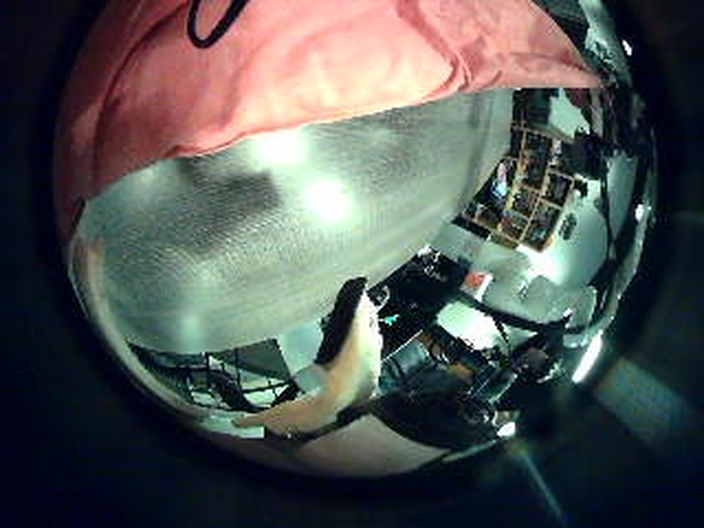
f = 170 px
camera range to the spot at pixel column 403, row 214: 204 millimetres
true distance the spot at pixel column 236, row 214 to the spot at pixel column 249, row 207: 10 millimetres
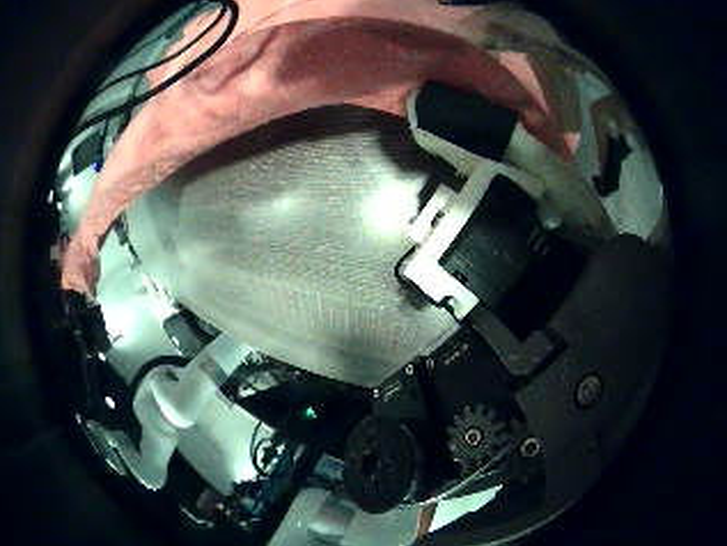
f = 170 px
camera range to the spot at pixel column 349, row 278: 119 millimetres
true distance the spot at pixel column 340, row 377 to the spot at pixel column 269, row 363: 401 millimetres
